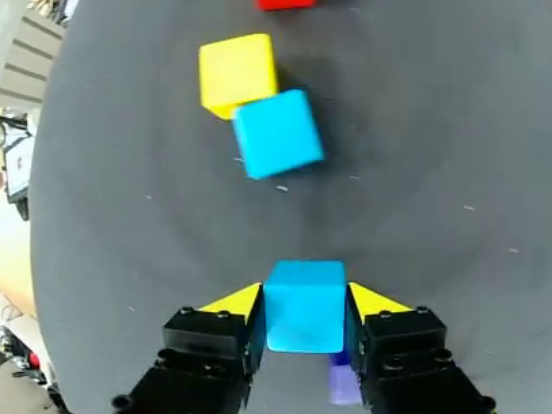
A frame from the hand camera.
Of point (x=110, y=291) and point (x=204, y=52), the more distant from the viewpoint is point (x=110, y=291).
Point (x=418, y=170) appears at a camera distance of 14 cm.
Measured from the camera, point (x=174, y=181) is 15 cm away.
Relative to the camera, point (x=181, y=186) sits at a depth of 15 cm.
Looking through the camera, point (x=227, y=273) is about 15 cm away.
